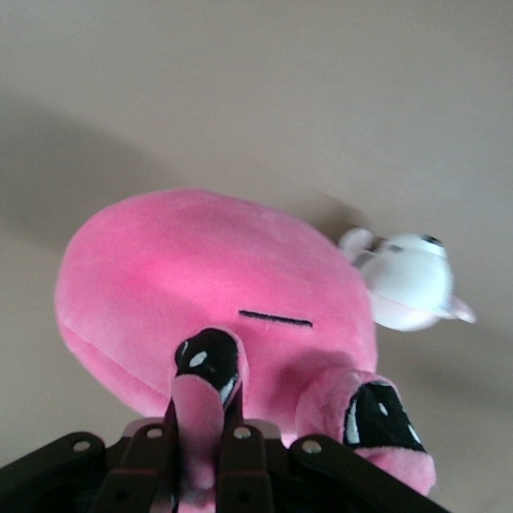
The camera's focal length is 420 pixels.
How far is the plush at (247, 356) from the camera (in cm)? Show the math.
Physical size ≈ 12.3 cm
Endpoints: (125, 402), (371, 310)
Apparent size = √((371 − 125)² + (402 − 310)²) = 263 px
Depth = focal length × physical size / apparent size = 420 × 12.3 / 263 = 19.6 cm
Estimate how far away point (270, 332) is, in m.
0.175
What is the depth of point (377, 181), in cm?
54.8
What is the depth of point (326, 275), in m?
0.198
